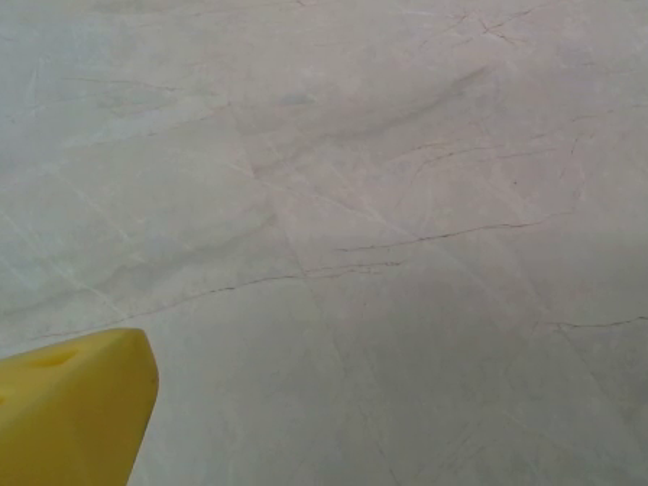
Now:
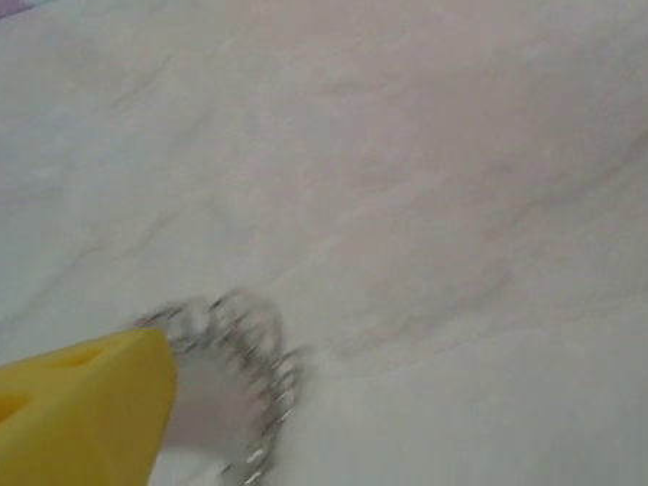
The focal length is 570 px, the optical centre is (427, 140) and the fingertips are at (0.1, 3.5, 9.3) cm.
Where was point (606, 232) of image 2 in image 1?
[407, 172]
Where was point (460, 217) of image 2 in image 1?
[229, 148]
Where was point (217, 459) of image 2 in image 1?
out of view
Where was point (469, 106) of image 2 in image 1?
[272, 34]
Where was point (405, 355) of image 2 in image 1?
[101, 314]
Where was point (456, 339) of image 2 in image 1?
[180, 295]
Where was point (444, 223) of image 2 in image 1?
[206, 154]
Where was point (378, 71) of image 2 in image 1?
out of view
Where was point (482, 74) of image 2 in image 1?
[295, 6]
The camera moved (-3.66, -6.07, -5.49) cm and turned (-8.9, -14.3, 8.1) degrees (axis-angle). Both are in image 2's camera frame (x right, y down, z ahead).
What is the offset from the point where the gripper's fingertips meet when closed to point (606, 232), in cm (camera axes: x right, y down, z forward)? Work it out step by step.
Match in image 1: (407, 172)
Lens distortion: small
With the camera's turn undone = (407, 172) rotated by (8.9, 14.3, -8.1) degrees = (550, 75)
Disparity in y = 75 − 232 = -157 px
Pixels from centre = 75 − 140 = -65 px
Depth = (focal length × move down − pixels from centre × move ahead) / disparity = (570 × (-6.07) − (-65) × (-5.49)) / (-157) = (-3459.9 − 356.85) / (-157) = -3816.75 / (-157) = 24.3 cm
Right of the camera = (x − centre x) × depth / focal length = (606 − 427) × 24.3 / 570 = 7.6 cm
Down from the camera = (y − centre y) × depth / focal length = (232 − 140) × 24.3 / 570 = 3.9 cm
Offset = (right, down, depth) − fingertips = (7.6, 3.9, 24.3) − (0.1, 3.5, 9.3) = (7.5, 0.4, 15.0) cm
Between the fingers? no
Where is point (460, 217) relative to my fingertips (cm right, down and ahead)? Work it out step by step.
Match in image 1: (229, 148)
Lens distortion: small
With the camera's turn undone = (229, 148) rotated by (8.9, 14.3, -8.1) degrees = (374, 78)
Disparity in y = 78 − 217 = -139 px
Pixels from centre = 78 − 140 = -62 px
Depth = (focal length × move down − pixels from centre × move ahead) / disparity = (570 × (-6.07) − (-62) × (-5.49)) / (-139) = (-3459.9 − 340.38) / (-139) = -3800.28 / (-139) = 27.3 cm
Right of the camera = (x − centre x) × depth / focal length = (460 − 427) × 27.3 / 570 = 1.6 cm
Down from the camera = (y − centre y) × depth / focal length = (217 − 140) × 27.3 / 570 = 3.7 cm
Offset = (right, down, depth) − fingertips = (1.6, 3.7, 27.3) − (0.1, 3.5, 9.3) = (1.5, 0.2, 18.0) cm
Between the fingers? no
